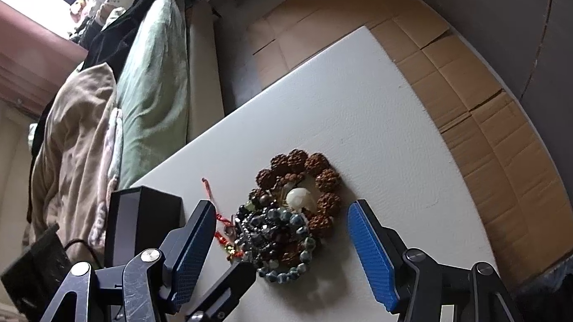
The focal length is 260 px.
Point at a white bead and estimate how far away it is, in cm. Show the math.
Location: (298, 198)
Edge pixels: (286, 197), (313, 200)
Size in pixels = sqrt((313 - 286)^2 + (200 - 197)^2) = 27 px
Real size ≈ 2.1 cm
Distance = focal length * real size / size in pixels = 260 * 2.1 / 27 = 20.2 cm
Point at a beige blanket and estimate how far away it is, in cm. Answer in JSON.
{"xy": [67, 164], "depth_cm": 49.7}
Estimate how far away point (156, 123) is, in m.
0.568
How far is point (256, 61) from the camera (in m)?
1.070
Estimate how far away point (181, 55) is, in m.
0.813
